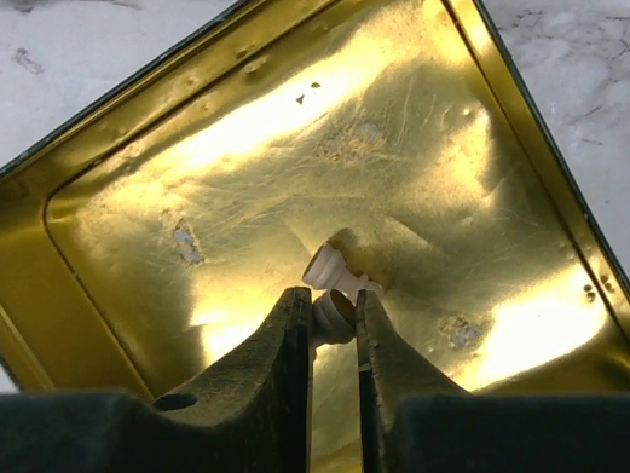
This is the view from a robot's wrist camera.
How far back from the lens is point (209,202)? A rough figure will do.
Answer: Somewhere near 8 inches.
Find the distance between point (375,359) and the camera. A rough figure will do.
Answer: Around 4 inches.
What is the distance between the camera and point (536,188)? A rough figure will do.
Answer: Somewhere near 7 inches.
